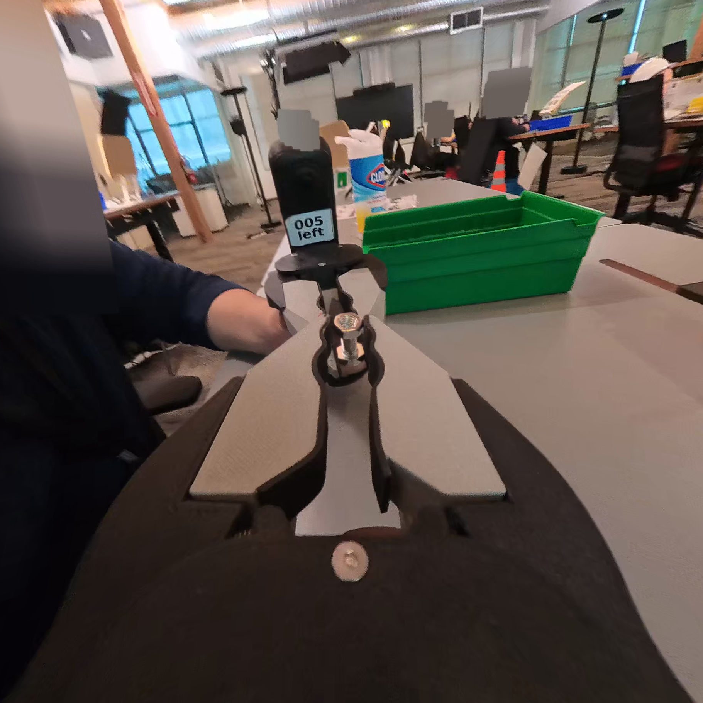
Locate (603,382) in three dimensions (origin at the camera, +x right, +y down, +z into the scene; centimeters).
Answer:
(22.8, 2.8, 28.6)

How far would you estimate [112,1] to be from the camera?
3296 millimetres

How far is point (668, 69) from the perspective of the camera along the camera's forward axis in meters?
2.246

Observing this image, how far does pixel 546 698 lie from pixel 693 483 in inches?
10.23

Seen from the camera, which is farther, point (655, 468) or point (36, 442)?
point (36, 442)

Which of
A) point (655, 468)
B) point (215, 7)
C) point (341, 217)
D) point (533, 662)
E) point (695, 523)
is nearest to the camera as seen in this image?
point (533, 662)

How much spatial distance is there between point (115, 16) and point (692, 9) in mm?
7960

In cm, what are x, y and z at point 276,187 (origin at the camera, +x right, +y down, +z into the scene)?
(-5.7, -12.5, 23.3)

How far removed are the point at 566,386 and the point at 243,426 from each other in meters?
0.308

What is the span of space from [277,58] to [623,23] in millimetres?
7145

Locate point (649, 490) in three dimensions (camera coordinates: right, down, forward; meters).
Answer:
(0.191, 0.089, 0.204)

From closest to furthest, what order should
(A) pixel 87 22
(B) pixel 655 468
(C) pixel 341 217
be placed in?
1. (B) pixel 655 468
2. (C) pixel 341 217
3. (A) pixel 87 22

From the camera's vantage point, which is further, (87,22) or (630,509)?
(87,22)

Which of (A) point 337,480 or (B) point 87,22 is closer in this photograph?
(A) point 337,480

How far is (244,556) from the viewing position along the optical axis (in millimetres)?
50

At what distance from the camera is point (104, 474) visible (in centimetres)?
28.1

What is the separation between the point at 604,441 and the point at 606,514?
6.2cm

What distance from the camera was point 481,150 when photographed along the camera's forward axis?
197.6 centimetres

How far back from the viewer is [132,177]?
2089 mm

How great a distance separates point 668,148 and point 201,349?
3629mm

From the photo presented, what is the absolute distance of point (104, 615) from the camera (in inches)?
1.85

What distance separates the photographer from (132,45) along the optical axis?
11.581 feet

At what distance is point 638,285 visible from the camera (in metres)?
0.420
